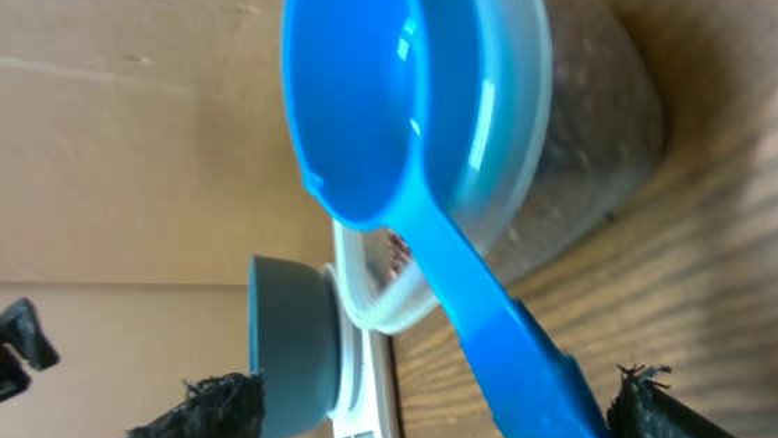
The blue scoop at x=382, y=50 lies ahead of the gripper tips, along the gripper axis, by 12 cm.
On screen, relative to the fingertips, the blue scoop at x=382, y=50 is higher.
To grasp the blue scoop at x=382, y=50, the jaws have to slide left.
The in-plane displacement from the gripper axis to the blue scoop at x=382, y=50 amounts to 2 cm to the left and 6 cm up.
